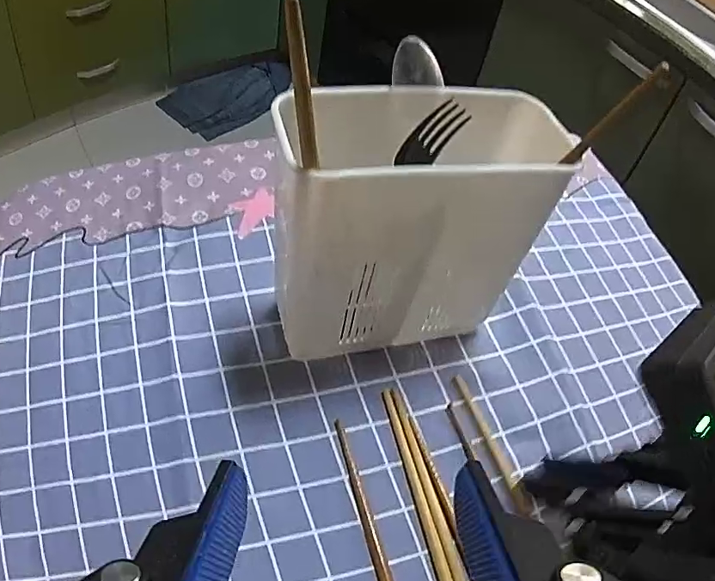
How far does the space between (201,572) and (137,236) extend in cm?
33.9

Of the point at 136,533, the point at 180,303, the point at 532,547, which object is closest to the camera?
the point at 532,547

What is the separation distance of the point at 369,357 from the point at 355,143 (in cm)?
14.3

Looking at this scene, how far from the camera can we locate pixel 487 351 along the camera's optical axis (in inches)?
14.09

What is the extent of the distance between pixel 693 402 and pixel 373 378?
0.209 m

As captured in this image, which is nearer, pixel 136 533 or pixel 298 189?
pixel 298 189

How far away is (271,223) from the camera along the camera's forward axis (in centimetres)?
40.0

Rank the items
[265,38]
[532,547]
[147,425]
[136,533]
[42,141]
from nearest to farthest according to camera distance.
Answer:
1. [532,547]
2. [136,533]
3. [147,425]
4. [42,141]
5. [265,38]

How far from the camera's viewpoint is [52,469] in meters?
0.264

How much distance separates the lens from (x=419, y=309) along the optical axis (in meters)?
0.313

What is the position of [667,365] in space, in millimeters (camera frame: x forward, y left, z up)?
(164, -110, -24)

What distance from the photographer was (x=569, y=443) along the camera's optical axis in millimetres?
321

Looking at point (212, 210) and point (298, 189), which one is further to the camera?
point (212, 210)

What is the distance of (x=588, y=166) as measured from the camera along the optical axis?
1.708 feet

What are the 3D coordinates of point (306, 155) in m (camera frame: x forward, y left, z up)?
(0.199, 0.019, 0.052)

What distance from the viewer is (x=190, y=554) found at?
82 mm

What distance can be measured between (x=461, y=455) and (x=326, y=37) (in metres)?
1.506

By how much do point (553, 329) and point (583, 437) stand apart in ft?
0.292

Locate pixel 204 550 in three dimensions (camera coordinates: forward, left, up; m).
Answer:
(0.085, 0.028, -0.047)

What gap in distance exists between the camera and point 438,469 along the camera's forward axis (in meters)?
0.302

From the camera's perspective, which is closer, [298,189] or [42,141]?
[298,189]

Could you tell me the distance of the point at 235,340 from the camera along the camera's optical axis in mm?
335

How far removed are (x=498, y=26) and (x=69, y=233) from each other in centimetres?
93.9
